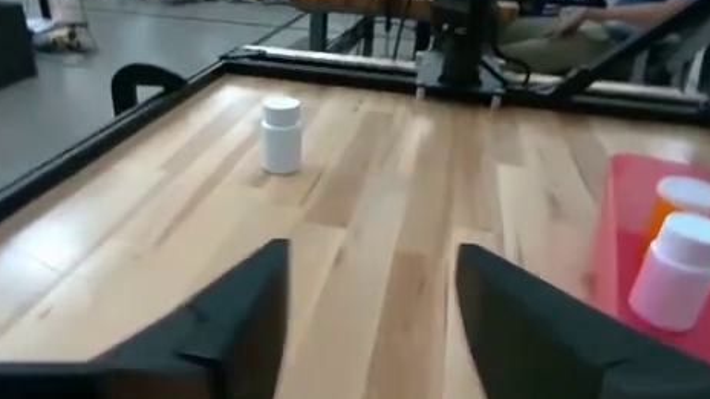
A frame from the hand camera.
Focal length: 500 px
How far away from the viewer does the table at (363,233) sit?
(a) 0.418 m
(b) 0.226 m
(a)
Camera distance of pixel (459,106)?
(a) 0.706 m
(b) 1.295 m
(a)
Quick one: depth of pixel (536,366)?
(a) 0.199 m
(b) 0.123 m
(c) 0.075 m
(c)
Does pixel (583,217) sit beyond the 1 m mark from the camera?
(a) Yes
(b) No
(b)
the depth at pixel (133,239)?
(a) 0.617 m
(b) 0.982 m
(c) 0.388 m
(c)
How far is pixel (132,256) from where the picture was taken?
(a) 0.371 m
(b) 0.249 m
(a)
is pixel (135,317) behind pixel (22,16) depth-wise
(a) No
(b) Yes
(a)
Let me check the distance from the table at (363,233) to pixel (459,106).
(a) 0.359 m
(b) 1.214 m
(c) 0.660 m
(a)
